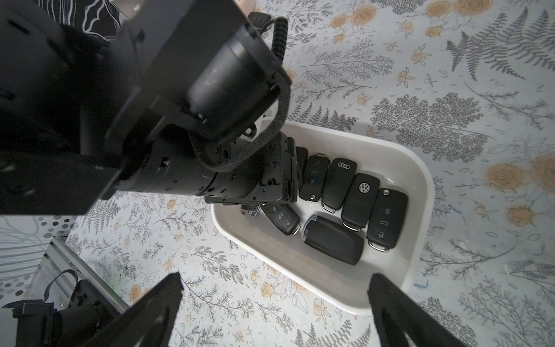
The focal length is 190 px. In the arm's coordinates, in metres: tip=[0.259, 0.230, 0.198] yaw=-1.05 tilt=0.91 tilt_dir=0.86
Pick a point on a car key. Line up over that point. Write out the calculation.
Car key: at (392, 201)
Where the gripper would land: (330, 267)
Error right in the image ≈ 0.080 m
Error up in the image ≈ 0.069 m
Image right, in the arm's axes = (cos(yaw), sin(yaw)) = (cos(-1.05), sin(-1.05)) = (0.498, -0.867)
Image up, in the arm's axes = (-sin(yaw), cos(yaw)) = (0.867, 0.498)
Move = error right × image right + error up × image up = 0.080 × (0.498, -0.867) + 0.069 × (0.867, 0.498) = (0.100, -0.035) m
Goal = tip + move = (0.259, 0.230) + (0.100, -0.035) = (0.359, 0.195) m
Distance to move = √(0.100² + (-0.035)²) = 0.106 m
Lined up already (within 0.02 m)? 0.106 ≥ 0.02, so no
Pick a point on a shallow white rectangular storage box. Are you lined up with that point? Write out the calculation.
Shallow white rectangular storage box: at (338, 281)
Where the gripper would land: (330, 267)
Error right in the image ≈ 0.010 m
Error up in the image ≈ -0.014 m
Image right, in the arm's axes = (cos(yaw), sin(yaw)) = (cos(-1.05), sin(-1.05)) = (0.498, -0.867)
Image up, in the arm's axes = (-sin(yaw), cos(yaw)) = (0.867, 0.498)
Move = error right × image right + error up × image up = 0.010 × (0.498, -0.867) + (-0.014) × (0.867, 0.498) = (-0.007, -0.016) m
Goal = tip + move = (0.259, 0.230) + (-0.007, -0.016) = (0.252, 0.214) m
Distance to move = √((-0.007)² + (-0.016)²) = 0.017 m
Lined up (within 0.02 m)? 0.017 < 0.02, so yes
